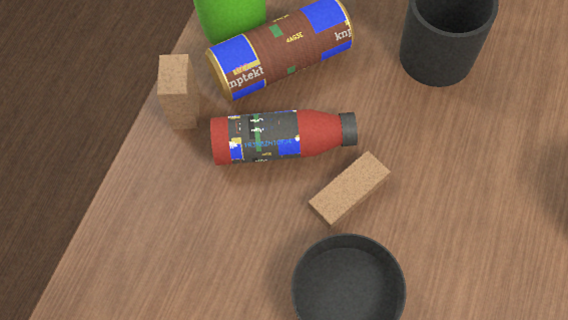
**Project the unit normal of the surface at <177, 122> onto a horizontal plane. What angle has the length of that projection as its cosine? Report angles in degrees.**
0

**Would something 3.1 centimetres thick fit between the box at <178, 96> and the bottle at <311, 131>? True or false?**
False.

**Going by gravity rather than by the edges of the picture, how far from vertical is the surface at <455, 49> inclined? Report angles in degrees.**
0

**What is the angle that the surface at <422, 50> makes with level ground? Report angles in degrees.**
89

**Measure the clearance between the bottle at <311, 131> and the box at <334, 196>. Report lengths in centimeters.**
1.0

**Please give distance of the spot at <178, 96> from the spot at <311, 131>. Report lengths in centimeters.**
11.6

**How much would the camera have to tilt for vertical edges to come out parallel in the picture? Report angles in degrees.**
65

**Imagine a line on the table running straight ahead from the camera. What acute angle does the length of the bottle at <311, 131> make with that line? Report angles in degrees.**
89

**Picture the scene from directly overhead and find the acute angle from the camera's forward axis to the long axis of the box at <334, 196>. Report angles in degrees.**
53

